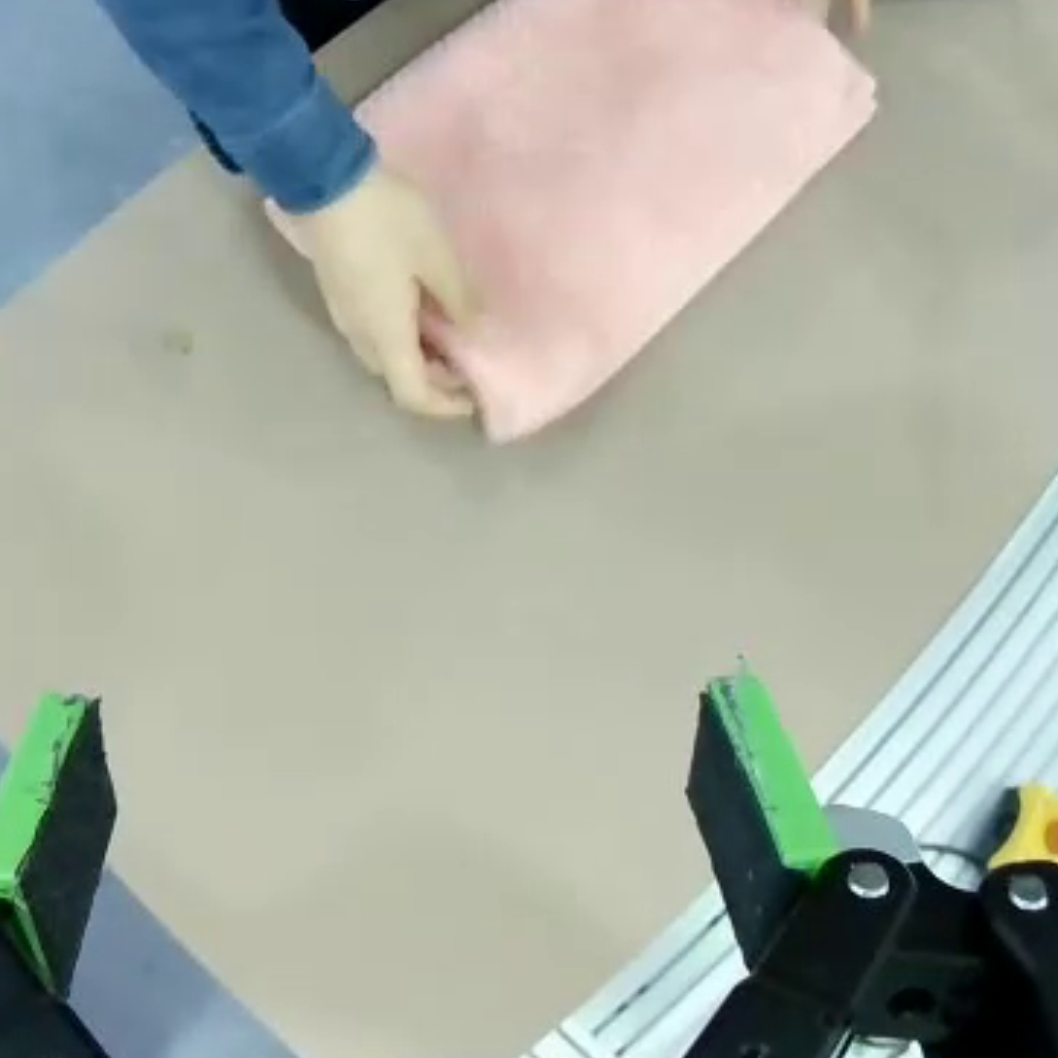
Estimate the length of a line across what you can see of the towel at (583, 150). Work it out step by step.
Physical size: about 24.5 cm
Edges: (467, 20), (704, 285)
Apparent size = sqrt((704 - 467)^2 + (285 - 20)^2) = 356 px
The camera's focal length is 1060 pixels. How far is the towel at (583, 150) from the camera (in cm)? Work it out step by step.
Depth = focal length * physical size / apparent size = 1060 * 24.5 / 356 = 72.9 cm
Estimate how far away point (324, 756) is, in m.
0.636
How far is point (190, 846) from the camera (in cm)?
61.9
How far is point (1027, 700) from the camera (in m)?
0.805
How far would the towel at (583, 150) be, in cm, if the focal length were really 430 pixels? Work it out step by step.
Depth = focal length * physical size / apparent size = 430 * 24.5 / 356 = 29.6 cm
